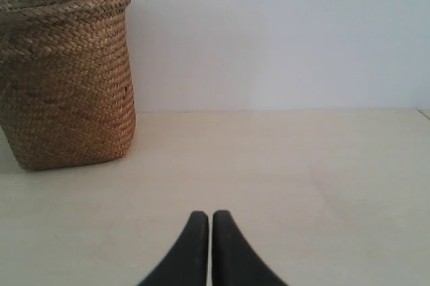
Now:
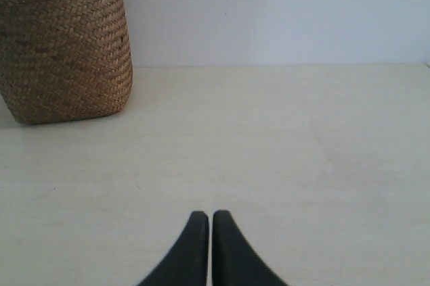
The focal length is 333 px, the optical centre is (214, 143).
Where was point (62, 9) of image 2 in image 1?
[71, 64]
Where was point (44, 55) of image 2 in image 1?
[52, 105]
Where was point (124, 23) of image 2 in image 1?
[128, 74]
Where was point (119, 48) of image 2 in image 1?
[123, 97]
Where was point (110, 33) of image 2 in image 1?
[116, 84]
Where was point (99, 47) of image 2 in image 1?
[105, 98]
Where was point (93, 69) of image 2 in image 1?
[98, 118]
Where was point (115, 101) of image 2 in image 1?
[118, 146]
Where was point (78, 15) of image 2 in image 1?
[86, 70]
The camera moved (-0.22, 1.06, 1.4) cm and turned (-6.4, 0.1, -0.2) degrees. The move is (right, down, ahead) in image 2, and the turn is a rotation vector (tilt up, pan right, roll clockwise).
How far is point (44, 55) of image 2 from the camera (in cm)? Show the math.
In image 1: (52, 105)
Lens distortion: small
Without the rotation = (52, 105) rotated by (6.4, -0.1, 0.2) degrees = (48, 66)
Shift in y = 66 - 55 = 11 px
Pixels from centre = 66 - 143 = -77 px
Depth = (focal length · move down - pixels from centre · move ahead) / shift = (333 · 1.06 - (-77) · 1.4) / 11 = (352.98 - (-107.8)) / 11 = 460.78 / 11 = 41.9 cm
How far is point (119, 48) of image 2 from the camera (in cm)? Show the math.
In image 1: (123, 97)
Lens distortion: small
Without the rotation = (123, 97) rotated by (6.4, -0.1, 0.2) degrees = (121, 58)
Shift in y = 58 - 48 = 10 px
Pixels from centre = 58 - 143 = -85 px
Depth = (focal length · move down - pixels from centre · move ahead) / shift = (333 · 1.06 - (-85) · 1.4) / 10 = (352.98 - (-119)) / 10 = 471.98 / 10 = 47.2 cm
